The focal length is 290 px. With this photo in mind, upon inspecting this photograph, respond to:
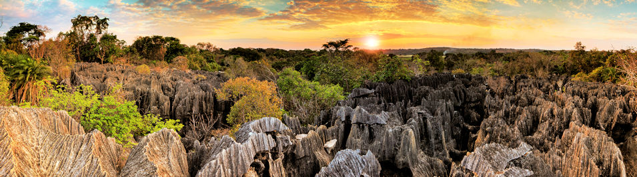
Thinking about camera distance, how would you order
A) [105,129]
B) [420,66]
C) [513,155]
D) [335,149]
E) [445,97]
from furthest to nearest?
[420,66] → [445,97] → [105,129] → [335,149] → [513,155]

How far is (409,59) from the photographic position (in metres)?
55.7

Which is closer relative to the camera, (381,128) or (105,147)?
(105,147)

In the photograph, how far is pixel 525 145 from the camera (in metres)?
7.55

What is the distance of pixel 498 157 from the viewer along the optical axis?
645 cm

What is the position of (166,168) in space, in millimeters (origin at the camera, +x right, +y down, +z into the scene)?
(-2320, 1221, 4438)

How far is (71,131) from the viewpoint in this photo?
536 cm

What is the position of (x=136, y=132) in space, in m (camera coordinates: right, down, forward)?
(-8.78, 2.12, 14.02)

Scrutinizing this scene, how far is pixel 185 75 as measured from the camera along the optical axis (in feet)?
112

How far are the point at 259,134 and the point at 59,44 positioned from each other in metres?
51.3

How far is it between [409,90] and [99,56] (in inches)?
2021

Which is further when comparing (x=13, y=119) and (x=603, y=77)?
(x=603, y=77)

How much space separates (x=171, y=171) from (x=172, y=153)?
1.01 ft

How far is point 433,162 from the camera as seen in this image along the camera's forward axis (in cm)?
793

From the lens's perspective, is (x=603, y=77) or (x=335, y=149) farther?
(x=603, y=77)

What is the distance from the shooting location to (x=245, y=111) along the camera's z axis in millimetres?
17094

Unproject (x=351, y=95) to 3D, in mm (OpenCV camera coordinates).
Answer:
(2177, 444, 19375)

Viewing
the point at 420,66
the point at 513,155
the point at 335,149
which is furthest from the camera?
the point at 420,66

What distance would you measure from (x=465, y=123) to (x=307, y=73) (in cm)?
2477

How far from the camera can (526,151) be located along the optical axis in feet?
23.4

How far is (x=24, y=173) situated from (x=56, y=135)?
37.3 inches

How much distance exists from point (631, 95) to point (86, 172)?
23783 mm

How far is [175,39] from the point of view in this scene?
7088 centimetres
